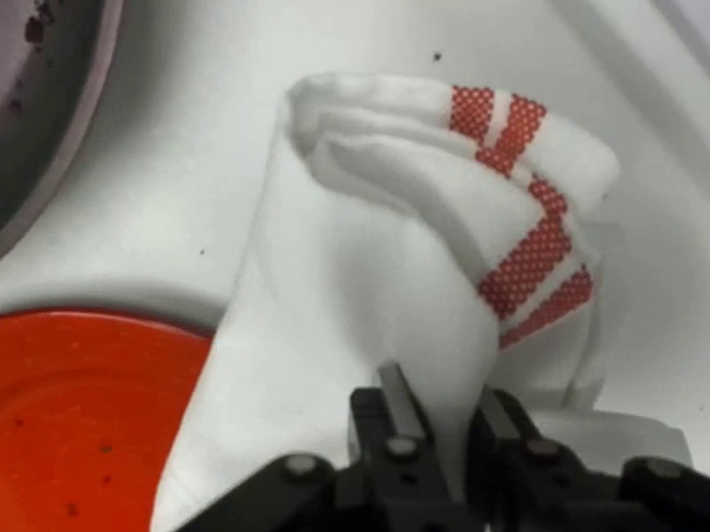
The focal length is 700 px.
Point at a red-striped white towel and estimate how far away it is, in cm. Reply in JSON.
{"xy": [422, 263], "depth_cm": 15.0}
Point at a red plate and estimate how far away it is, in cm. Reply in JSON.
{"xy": [21, 426], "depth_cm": 32.9}
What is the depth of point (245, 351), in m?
0.166
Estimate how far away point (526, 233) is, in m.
0.154
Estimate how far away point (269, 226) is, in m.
0.159
